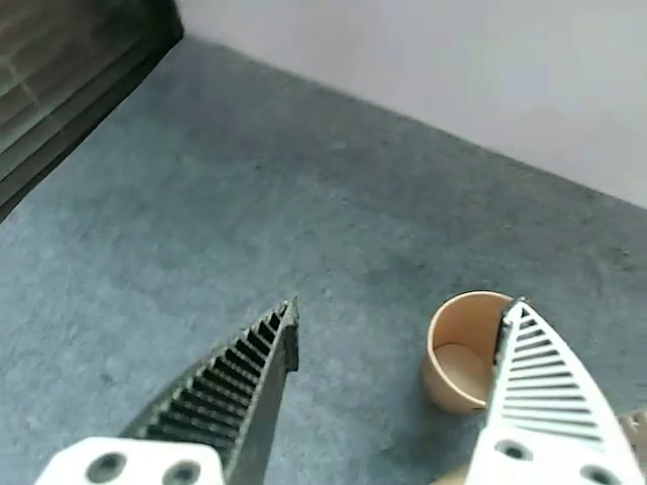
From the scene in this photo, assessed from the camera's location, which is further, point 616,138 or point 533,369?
point 616,138

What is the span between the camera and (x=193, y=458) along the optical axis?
0.074 meters

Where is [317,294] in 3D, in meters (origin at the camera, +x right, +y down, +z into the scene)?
(-0.004, 0.044, 0.387)

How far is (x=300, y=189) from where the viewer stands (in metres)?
0.438

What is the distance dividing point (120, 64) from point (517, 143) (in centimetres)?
42.3

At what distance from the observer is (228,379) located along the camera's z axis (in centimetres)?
9.8

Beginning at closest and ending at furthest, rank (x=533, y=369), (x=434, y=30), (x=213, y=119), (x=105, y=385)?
(x=533, y=369) → (x=105, y=385) → (x=434, y=30) → (x=213, y=119)

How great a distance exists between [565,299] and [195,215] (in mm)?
331

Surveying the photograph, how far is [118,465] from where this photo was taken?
0.075 metres

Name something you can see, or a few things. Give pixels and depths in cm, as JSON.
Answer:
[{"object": "upright cup", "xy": [460, 364], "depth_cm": 35.3}]

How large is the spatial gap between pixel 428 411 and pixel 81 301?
299 millimetres

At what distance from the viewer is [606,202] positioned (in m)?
0.422

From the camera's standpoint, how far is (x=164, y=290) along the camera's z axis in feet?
1.291

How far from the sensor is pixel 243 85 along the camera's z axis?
0.508 meters

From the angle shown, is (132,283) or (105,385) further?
(132,283)

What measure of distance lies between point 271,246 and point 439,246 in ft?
0.491

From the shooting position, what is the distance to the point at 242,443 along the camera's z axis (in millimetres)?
84

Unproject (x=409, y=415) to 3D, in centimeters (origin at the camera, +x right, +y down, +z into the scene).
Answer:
(6.4, 12.8, 33.9)
